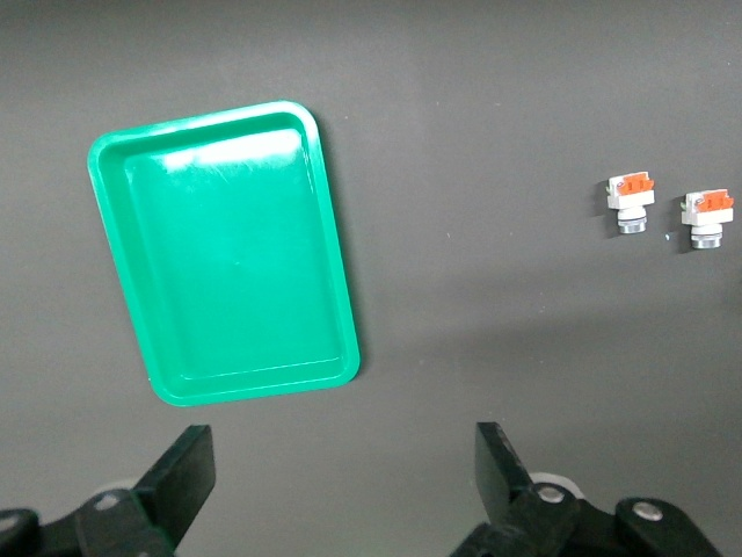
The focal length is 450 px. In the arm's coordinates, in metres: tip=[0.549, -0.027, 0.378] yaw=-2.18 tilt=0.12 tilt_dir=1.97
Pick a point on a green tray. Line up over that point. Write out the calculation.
Green tray: pixel (215, 203)
Going straight down, the gripper lands at: (386, 275)
Offset right in the picture ≈ -0.200 m
Offset up in the picture ≈ 0.088 m
Picture right, in the arm's axes = (cos(yaw), sin(yaw)) = (cos(-2.18), sin(-2.18)) = (-0.572, -0.820)
Picture up, in the arm's axes = (-sin(yaw), cos(yaw)) = (0.820, -0.572)
Move = offset right × picture right + offset up × picture up = -0.200 × (-0.572, -0.820) + 0.088 × (0.820, -0.572) = (0.187, 0.114) m
Target = tip + move = (0.549, -0.027) + (0.187, 0.114) = (0.736, 0.087) m
Length of the move = √(0.187² + 0.114²) = 0.219 m
Lined up before the move (within 0.02 m)? 0.219 ≥ 0.02, so no
